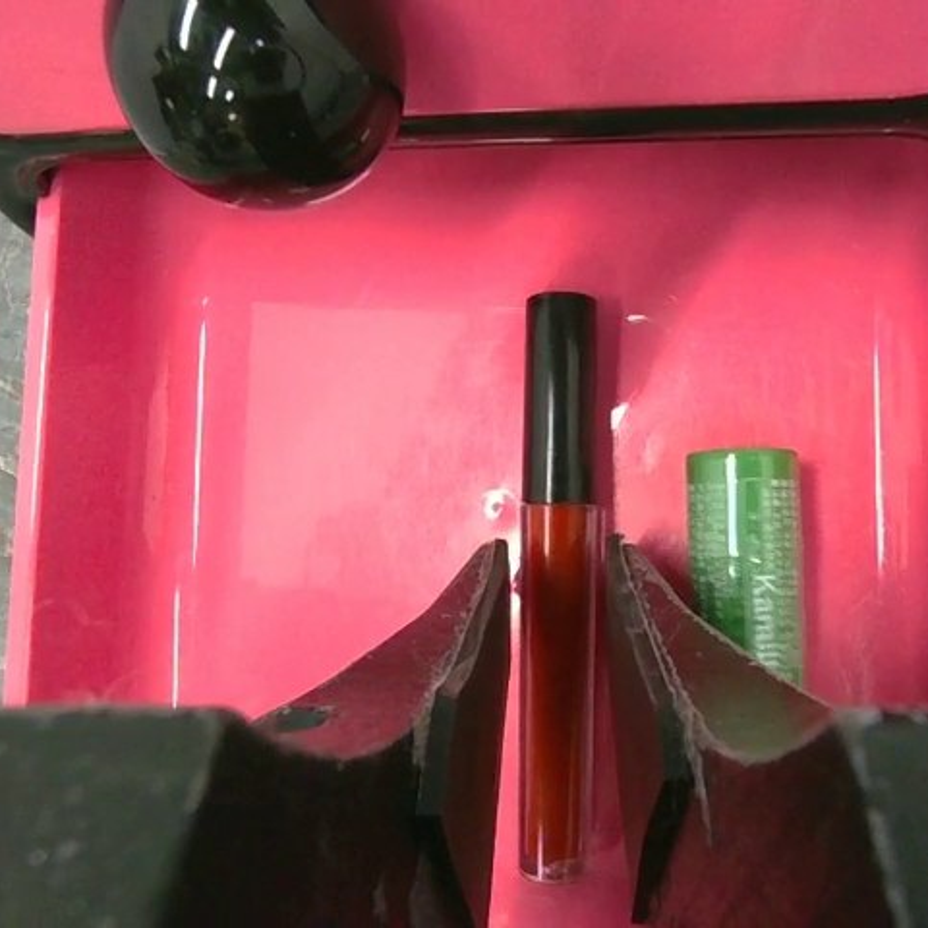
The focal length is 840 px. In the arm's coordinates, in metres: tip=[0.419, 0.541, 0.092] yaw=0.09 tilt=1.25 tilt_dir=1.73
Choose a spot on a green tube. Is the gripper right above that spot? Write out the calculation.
Green tube: at (743, 478)
Where the gripper would land: (557, 560)
Gap right in the picture ≈ 0.033 m
Gap up in the picture ≈ 0.010 m
Picture right, in the arm's axes = (cos(yaw), sin(yaw)) = (cos(0.09), sin(0.09)) = (0.996, 0.090)
Picture up, in the arm's axes = (-sin(yaw), cos(yaw)) = (-0.090, 0.996)
Move = gap right × picture right + gap up × picture up = 0.033 × (0.996, 0.090) + 0.010 × (-0.090, 0.996) = (0.032, 0.013) m
New position = tip + move = (0.419, 0.541) + (0.032, 0.013) = (0.451, 0.554) m
Length of the move = √(0.032² + 0.013²) = 0.035 m
Lined up (within 0.02 m)? 0.035 ≥ 0.02, so no
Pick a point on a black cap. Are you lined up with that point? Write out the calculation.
Black cap: at (555, 310)
Where the gripper would land: (557, 560)
Gap right in the picture ≈ 0.003 m
Gap up in the picture ≈ 0.043 m
Picture right, in the arm's axes = (cos(yaw), sin(yaw)) = (cos(0.09), sin(0.09)) = (0.996, 0.090)
Picture up, in the arm's axes = (-sin(yaw), cos(yaw)) = (-0.090, 0.996)
Move = gap right × picture right + gap up × picture up = 0.003 × (0.996, 0.090) + 0.043 × (-0.090, 0.996) = (-0.001, 0.043) m
New position = tip + move = (0.419, 0.541) + (-0.001, 0.043) = (0.418, 0.584) m
Length of the move = √((-0.001)² + 0.043²) = 0.043 m
Lined up (within 0.02 m)? 0.043 ≥ 0.02, so no
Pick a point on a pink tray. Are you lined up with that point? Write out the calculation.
Pink tray: at (277, 395)
Where the gripper would land: (557, 560)
Gap right in the picture ≈ -0.062 m
Gap up in the picture ≈ 0.040 m
Picture right, in the arm's axes = (cos(yaw), sin(yaw)) = (cos(0.09), sin(0.09)) = (0.996, 0.090)
Picture up, in the arm's axes = (-sin(yaw), cos(yaw)) = (-0.090, 0.996)
Move = gap right × picture right + gap up × picture up = -0.062 × (0.996, 0.090) + 0.040 × (-0.090, 0.996) = (-0.065, 0.034) m
New position = tip + move = (0.419, 0.541) + (-0.065, 0.034) = (0.354, 0.575) m
Length of the move = √((-0.065)² + 0.034²) = 0.073 m
Lined up (within 0.02 m)? 0.073 ≥ 0.02, so no
